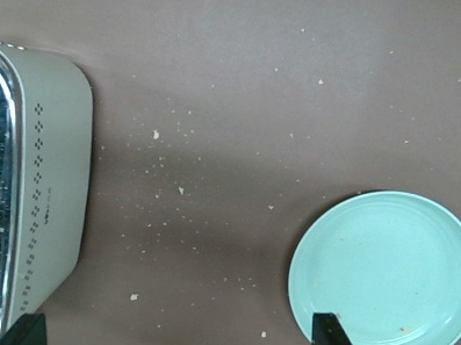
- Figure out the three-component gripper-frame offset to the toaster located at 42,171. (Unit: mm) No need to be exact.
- left 120 mm, up 31 mm and forward 190 mm
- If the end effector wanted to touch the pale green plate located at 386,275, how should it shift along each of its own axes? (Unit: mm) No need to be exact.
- right 200 mm, down 98 mm and forward 312 mm
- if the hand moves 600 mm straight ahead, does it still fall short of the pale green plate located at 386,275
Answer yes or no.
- no
